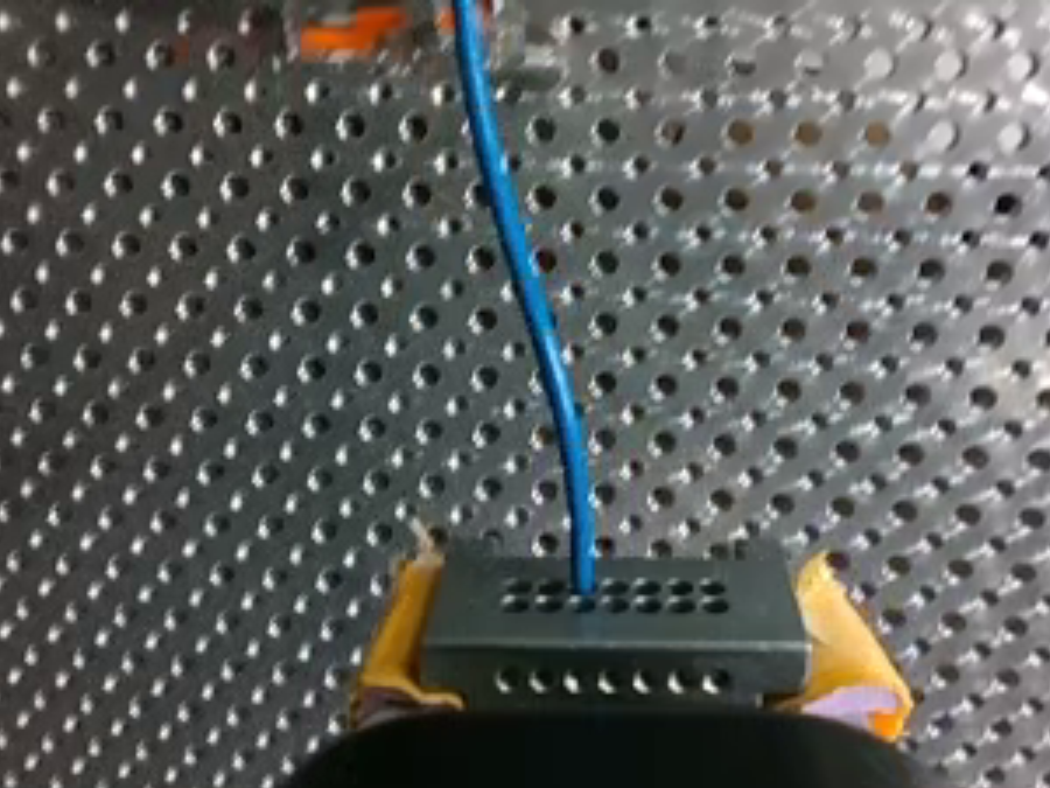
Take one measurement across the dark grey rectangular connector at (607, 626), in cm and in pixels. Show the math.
Actual size ≈ 4.3 cm
Opposite edges: (428, 626), (803, 626)
Size in the image = 803 - 428 = 375 px
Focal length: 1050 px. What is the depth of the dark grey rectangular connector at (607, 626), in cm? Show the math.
Depth = focal length * actual size / size in the image = 1050 * 4.3 / 375 = 12.0 cm
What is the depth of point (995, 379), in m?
0.332
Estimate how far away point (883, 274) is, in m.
0.326
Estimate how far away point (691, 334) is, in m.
0.339
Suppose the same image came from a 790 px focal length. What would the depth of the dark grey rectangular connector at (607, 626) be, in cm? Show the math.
Depth = focal length * actual size / size in the image = 790 * 4.3 / 375 = 9.1 cm
